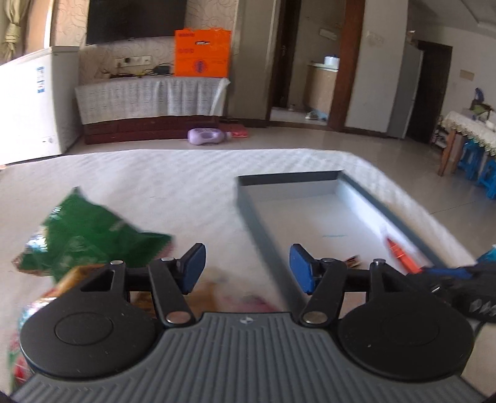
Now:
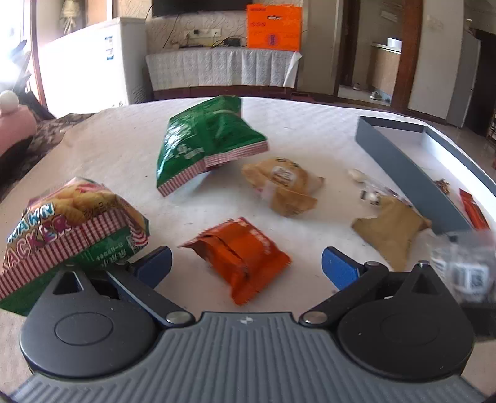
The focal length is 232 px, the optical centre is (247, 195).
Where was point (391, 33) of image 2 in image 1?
[329, 52]
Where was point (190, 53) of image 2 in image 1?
[118, 84]
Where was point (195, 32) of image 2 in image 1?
[126, 60]
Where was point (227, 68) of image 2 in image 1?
[153, 99]
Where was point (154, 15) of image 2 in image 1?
[87, 43]
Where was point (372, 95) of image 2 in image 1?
[308, 116]
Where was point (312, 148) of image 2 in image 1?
[172, 229]
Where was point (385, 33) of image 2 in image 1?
[323, 51]
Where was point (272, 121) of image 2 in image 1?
[142, 188]
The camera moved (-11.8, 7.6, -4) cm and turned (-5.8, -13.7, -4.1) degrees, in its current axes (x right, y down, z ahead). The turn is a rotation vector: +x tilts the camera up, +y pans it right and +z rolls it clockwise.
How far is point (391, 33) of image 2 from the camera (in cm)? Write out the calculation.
In image 1: (329, 52)
Lens distortion: too large to triangulate
Estimated depth ~ 251.8 cm
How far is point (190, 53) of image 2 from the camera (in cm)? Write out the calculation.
In image 1: (118, 84)
Lens distortion: too large to triangulate
Estimated depth ~ 153.3 cm
